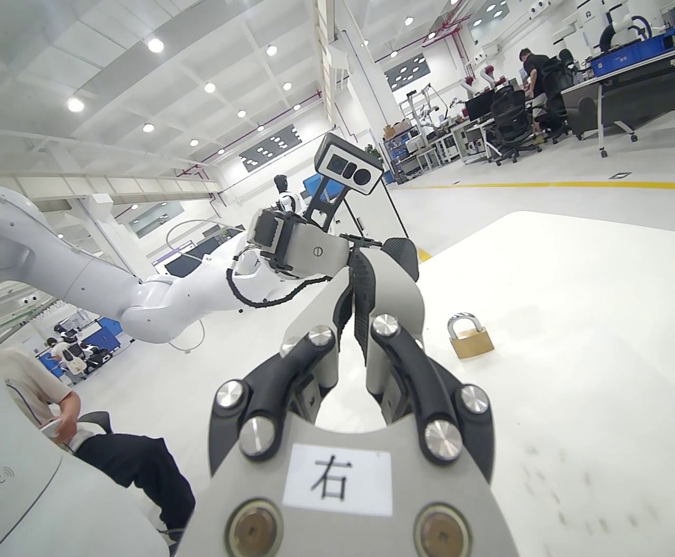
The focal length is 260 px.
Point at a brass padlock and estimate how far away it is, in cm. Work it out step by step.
Position in the image: (470, 343)
Endpoints: (451, 342), (483, 328)
Span in the image = sqrt((483 - 451)^2 + (342 - 328)^2) = 35 px
Actual span ≈ 4.2 cm
Distance = focal length * actual span / span in the image = 260 * 4.2 / 35 = 31.2 cm
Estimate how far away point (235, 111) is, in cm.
538.0
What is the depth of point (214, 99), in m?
4.787
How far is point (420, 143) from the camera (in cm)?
560.1
